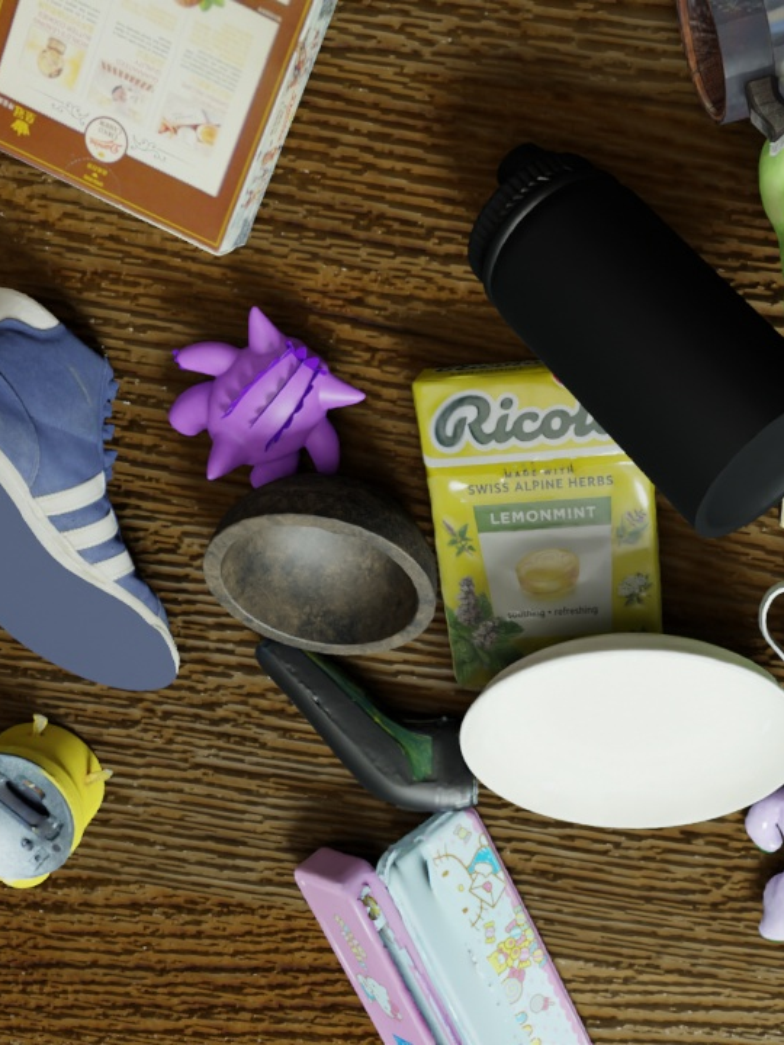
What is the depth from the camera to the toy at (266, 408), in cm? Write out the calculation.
Edge pixels: (176, 398), (365, 398)
True span across the line of sight ≈ 9.8 cm
Apparent span = 365 - 176 = 189 px
Focal length ≈ 1330 px
Depth = focal length · true span / apparent span = 1330 · 9.8 / 189 = 69.0 cm
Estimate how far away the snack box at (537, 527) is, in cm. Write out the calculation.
Edge pixels: (431, 369), (477, 691)
True span across the line of sight ≈ 17.2 cm
Apparent span = √((477 - 431)² + (691 - 369)²) = 325 px
Depth = focal length · true span / apparent span = 1330 · 17.2 / 325 = 70.4 cm
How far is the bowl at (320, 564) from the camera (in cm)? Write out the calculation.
Edge pixels: (202, 567), (436, 567)
True span across the line of sight ≈ 12.4 cm
Apparent span = 436 - 202 = 234 px
Depth = focal length · true span / apparent span = 1330 · 12.4 / 234 = 70.5 cm
